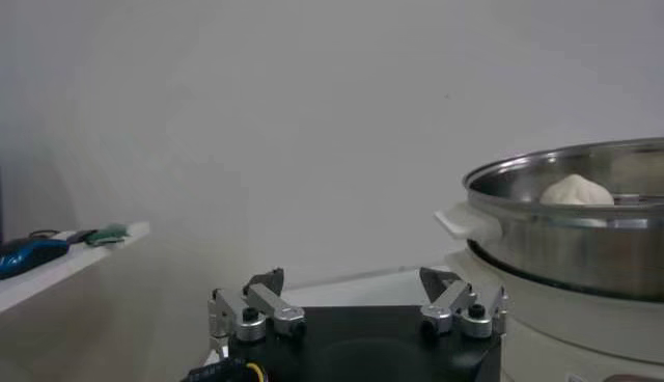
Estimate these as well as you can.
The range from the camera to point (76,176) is 66.5 centimeters.
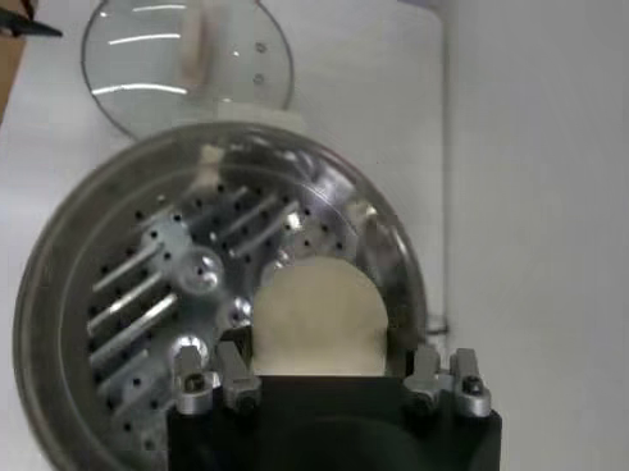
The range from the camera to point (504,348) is 47.6 centimeters.
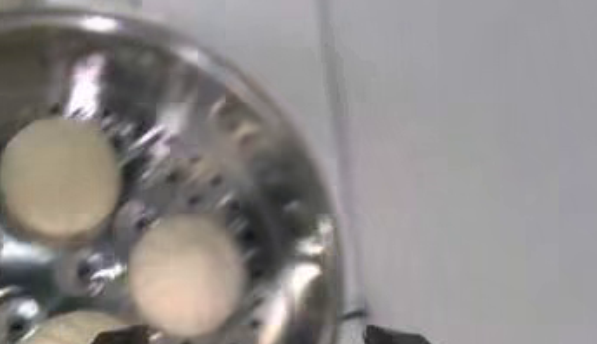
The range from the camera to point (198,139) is 42.5 centimeters.
